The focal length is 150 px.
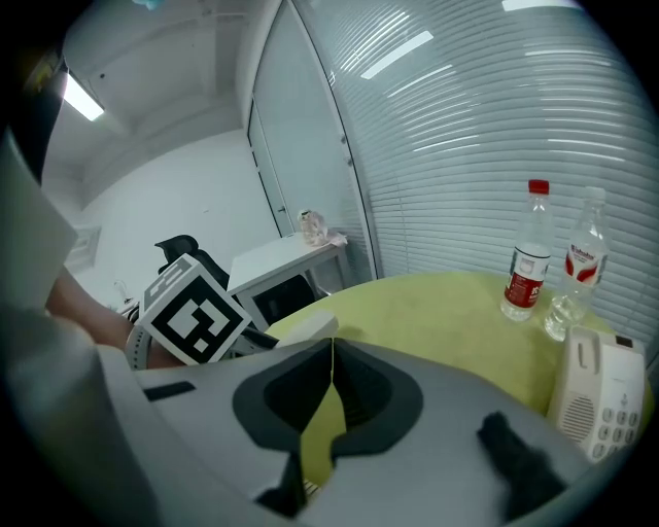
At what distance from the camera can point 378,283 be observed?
40.6 cm

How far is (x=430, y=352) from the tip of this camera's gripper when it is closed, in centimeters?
20.2

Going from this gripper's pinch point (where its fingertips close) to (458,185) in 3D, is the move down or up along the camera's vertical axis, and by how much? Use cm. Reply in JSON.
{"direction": "up", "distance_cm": 25.4}

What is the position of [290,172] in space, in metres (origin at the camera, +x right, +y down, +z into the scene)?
(-0.317, -0.693, 1.085)

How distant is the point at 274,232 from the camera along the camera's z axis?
239.1 centimetres

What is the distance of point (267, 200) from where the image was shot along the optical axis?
2244 mm

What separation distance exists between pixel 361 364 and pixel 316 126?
0.907 metres

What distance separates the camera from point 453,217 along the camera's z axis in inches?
14.47

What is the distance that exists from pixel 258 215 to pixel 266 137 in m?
1.230

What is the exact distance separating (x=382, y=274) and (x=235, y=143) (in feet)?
9.170

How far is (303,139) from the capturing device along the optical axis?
0.759 m

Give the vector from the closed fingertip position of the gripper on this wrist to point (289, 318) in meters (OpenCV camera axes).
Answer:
(-0.100, 0.092, 0.270)

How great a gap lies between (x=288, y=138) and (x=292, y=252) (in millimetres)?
814

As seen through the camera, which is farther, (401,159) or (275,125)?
(275,125)

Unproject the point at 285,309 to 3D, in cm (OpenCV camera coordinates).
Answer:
(-27.5, 28.3, 88.5)

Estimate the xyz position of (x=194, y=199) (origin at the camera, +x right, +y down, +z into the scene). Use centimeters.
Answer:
(-199.8, -91.2, 172.4)

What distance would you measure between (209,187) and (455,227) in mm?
2768

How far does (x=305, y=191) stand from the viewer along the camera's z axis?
1022mm

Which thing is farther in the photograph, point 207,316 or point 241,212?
point 241,212

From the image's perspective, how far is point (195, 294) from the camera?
90mm

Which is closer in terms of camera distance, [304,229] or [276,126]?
[304,229]

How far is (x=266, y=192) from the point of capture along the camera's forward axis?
2.175 meters

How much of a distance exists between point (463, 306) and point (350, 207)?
59.1cm

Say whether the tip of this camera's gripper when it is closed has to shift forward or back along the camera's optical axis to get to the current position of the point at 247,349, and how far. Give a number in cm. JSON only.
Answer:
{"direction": "forward", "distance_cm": 3.5}

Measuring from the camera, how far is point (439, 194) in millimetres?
374

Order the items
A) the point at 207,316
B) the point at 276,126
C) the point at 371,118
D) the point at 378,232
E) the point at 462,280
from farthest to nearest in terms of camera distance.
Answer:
1. the point at 276,126
2. the point at 378,232
3. the point at 371,118
4. the point at 462,280
5. the point at 207,316

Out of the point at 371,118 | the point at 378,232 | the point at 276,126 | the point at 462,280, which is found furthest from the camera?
the point at 276,126
